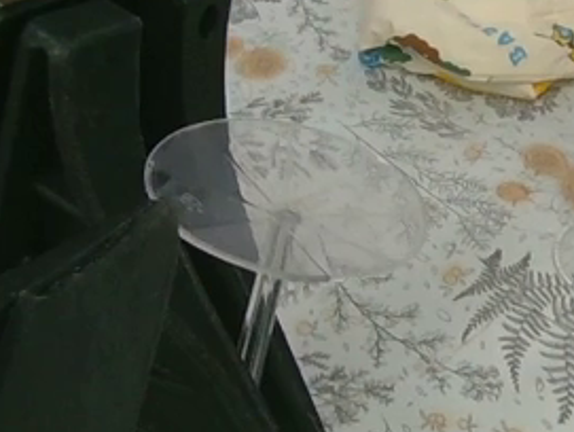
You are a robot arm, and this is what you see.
Is the surface at (543, 151) more than 80 centimetres from where the picture was taken? No.
Is the surface at (541, 414) more than 91 centimetres from where the picture was taken? No.
Is the surface at (356, 83) more than 36 centimetres from where the picture was taken? Yes.
